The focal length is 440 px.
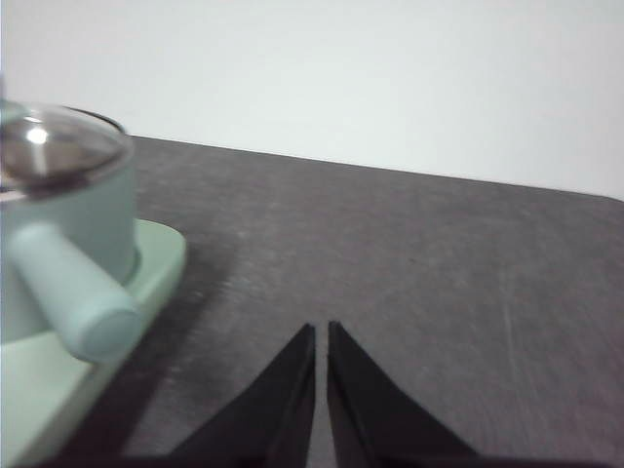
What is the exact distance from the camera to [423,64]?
64.2 centimetres

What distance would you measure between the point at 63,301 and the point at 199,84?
0.59 meters

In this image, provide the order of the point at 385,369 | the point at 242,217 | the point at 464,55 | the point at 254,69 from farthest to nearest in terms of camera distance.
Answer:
the point at 254,69 > the point at 464,55 > the point at 242,217 > the point at 385,369

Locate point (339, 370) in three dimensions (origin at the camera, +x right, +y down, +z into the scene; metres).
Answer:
(0.004, 0.029, 0.094)

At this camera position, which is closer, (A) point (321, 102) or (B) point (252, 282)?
(B) point (252, 282)

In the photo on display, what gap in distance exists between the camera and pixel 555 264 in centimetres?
49.1

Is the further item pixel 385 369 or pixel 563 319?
pixel 563 319

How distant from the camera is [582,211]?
641mm

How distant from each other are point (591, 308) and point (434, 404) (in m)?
0.22

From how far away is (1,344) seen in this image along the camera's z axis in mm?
235

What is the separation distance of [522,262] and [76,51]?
71.5cm

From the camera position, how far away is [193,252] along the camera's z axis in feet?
1.44

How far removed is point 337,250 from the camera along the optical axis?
47.2 cm

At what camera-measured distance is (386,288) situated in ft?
1.37

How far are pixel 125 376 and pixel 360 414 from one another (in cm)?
26.5

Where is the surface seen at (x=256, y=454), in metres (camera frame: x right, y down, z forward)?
(-0.009, 0.033, 0.066)

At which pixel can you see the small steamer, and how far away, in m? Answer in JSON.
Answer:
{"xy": [68, 205], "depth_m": 0.229}

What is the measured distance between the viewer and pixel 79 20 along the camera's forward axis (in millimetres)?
673
